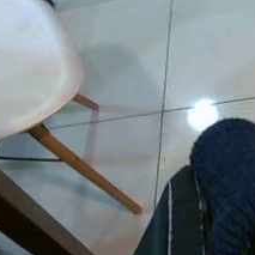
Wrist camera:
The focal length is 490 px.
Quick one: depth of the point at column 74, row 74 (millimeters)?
Approx. 868 mm

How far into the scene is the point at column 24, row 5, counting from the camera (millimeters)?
Approx. 1002 mm

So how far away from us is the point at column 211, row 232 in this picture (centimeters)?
Approx. 7.7 cm

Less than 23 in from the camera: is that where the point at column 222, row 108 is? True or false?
False

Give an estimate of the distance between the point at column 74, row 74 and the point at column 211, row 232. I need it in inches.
Approx. 31.7 in

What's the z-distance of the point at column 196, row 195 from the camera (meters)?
Approx. 0.085 m

